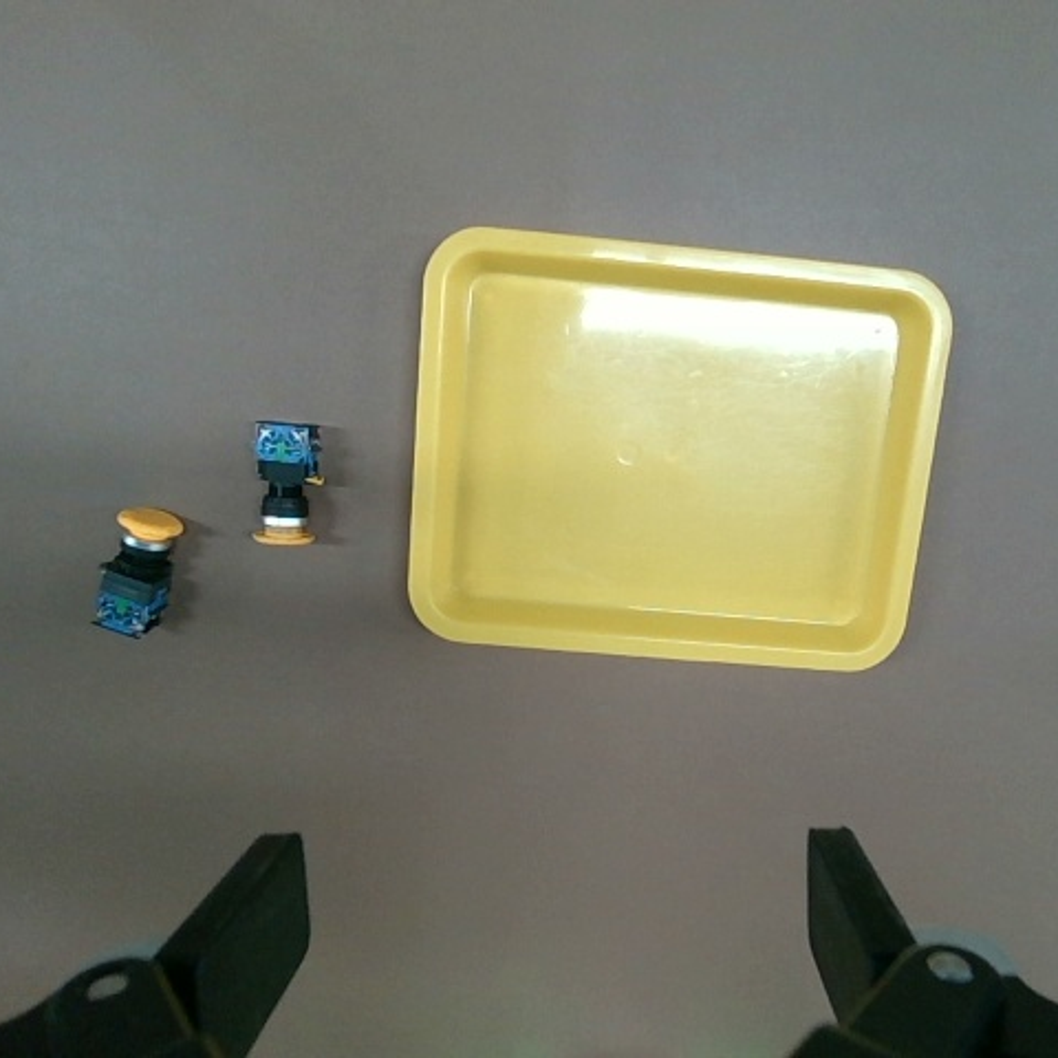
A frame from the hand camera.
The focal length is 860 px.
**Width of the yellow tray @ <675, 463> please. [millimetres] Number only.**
332

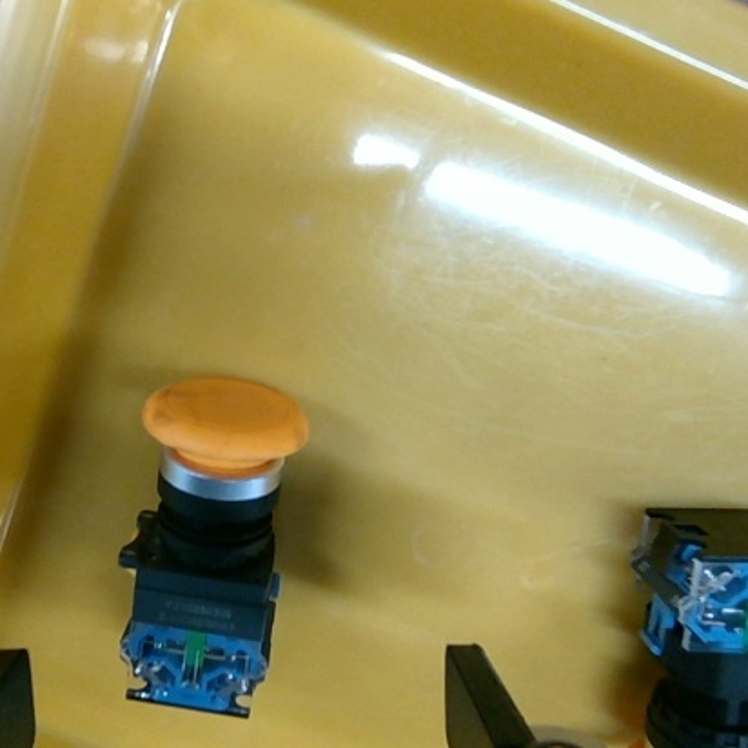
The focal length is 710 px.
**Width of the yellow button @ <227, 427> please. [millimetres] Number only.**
38

